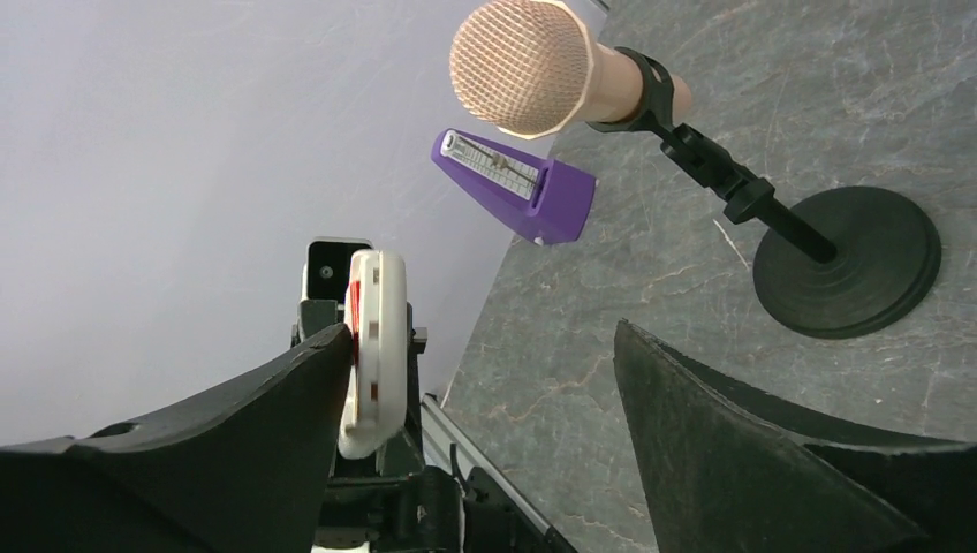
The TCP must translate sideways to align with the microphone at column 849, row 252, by 25.0 cm to the right.
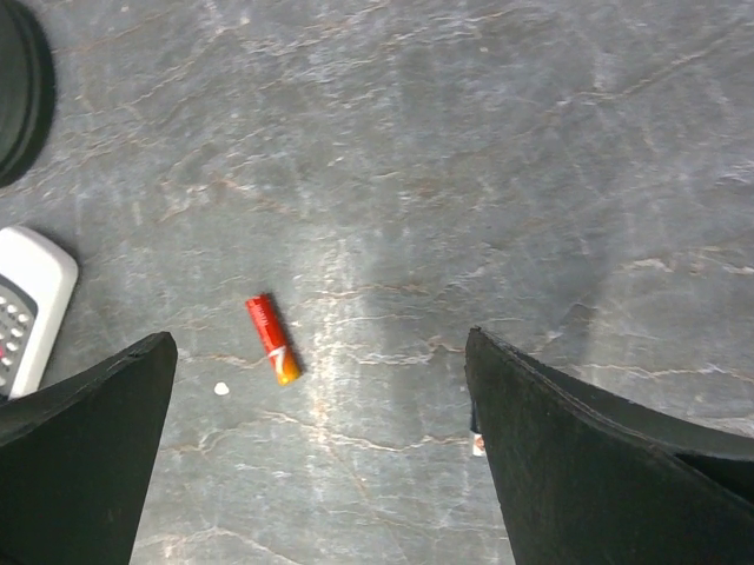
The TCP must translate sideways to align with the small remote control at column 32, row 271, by 15.7 cm to the left.
